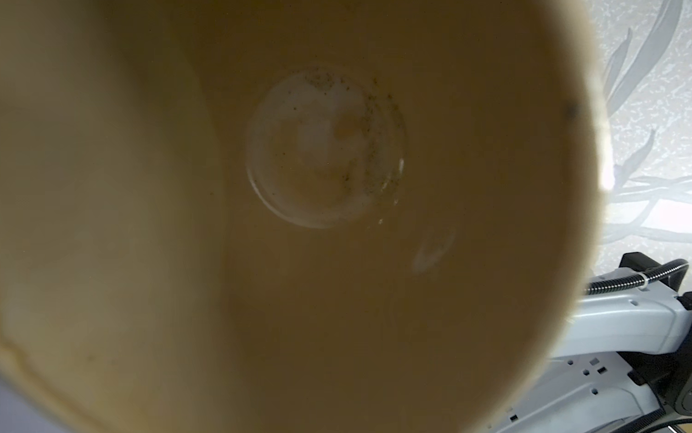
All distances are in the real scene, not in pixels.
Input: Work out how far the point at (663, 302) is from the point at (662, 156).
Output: Close to 476 mm.
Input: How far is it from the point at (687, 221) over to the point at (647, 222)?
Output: 58 mm
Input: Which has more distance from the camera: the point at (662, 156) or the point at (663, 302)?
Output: Probably the point at (662, 156).
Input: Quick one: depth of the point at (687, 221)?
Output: The camera is 583 mm from the point at (687, 221).
